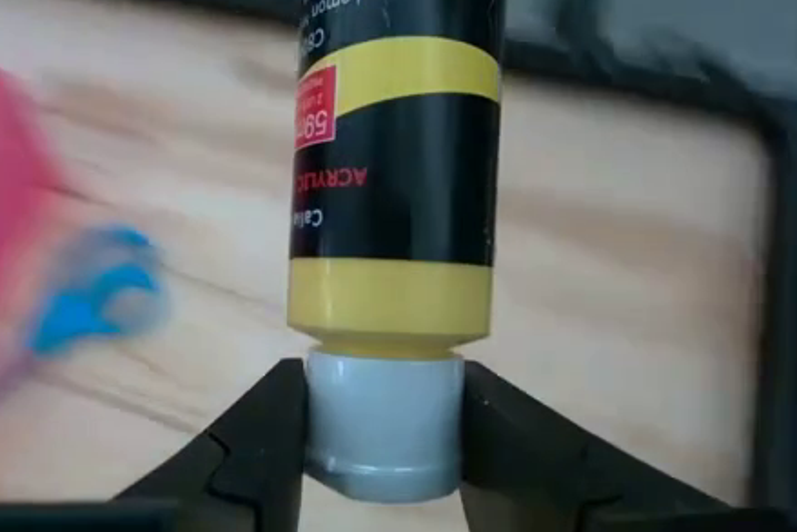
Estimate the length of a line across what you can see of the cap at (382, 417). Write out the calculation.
Real size ≈ 2.1 cm
Edges: (379, 502), (385, 360)
Size in pixels = √((385 − 379)² + (502 − 360)²) = 142 px
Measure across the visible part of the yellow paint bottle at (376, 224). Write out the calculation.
Real size ≈ 3.1 cm
Edges: (292, 221), (492, 230)
Size in pixels = √((492 − 292)² + (230 − 221)²) = 200 px
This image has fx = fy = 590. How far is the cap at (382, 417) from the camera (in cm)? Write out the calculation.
Distance from the camera = focal length × real size ÷ size in pixels = 590 × 2.1 ÷ 142 = 8.7 cm
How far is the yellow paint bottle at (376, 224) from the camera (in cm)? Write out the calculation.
Distance from the camera = focal length × real size ÷ size in pixels = 590 × 3.1 ÷ 200 = 9.1 cm
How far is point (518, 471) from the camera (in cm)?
7.3
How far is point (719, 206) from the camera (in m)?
0.30
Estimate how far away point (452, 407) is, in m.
0.09
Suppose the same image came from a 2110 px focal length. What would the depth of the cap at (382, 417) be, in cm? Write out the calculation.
Distance from the camera = focal length × real size ÷ size in pixels = 2110 × 2.1 ÷ 142 = 31.2 cm
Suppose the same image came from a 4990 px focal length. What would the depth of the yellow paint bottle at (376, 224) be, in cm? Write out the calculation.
Distance from the camera = focal length × real size ÷ size in pixels = 4990 × 3.1 ÷ 200 = 77.3 cm
